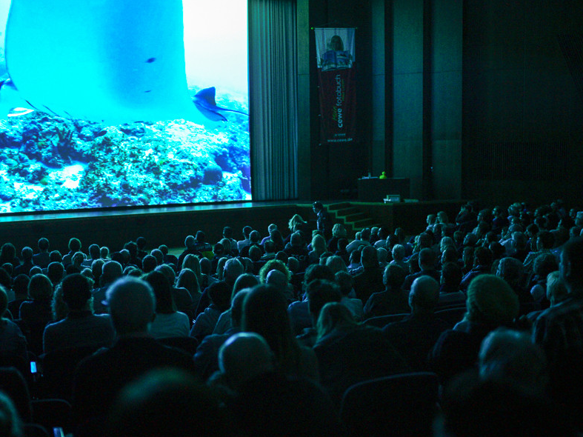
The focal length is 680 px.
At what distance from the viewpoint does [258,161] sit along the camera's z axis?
1635cm

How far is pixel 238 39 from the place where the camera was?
15684mm

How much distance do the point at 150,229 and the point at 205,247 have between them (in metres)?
4.22

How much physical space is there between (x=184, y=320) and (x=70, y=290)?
0.75 metres

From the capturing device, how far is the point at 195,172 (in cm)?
1511

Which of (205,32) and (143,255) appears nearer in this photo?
(143,255)

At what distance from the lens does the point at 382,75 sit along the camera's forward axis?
642 inches

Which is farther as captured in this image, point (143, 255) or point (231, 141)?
point (231, 141)

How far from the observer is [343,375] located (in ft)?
9.67

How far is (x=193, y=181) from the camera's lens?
15.1 meters

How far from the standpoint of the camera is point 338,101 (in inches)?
624

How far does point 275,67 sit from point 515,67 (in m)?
5.48

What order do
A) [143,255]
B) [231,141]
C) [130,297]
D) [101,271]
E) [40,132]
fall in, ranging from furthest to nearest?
[231,141] > [40,132] > [143,255] > [101,271] > [130,297]

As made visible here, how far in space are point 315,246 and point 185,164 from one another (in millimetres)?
7892

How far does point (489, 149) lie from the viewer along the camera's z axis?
590 inches

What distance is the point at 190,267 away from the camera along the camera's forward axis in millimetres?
6269

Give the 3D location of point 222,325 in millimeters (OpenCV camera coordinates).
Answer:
(-427, 663, 4185)

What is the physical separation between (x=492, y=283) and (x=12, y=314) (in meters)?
3.95

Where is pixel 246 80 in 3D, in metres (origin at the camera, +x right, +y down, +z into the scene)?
(-1.05, -3.22, 15.87)

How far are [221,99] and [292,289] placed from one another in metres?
10.3

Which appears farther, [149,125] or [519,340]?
[149,125]

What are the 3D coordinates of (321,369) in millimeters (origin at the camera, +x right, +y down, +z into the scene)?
(129, 658, 2950)

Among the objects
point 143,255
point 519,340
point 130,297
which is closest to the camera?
point 519,340
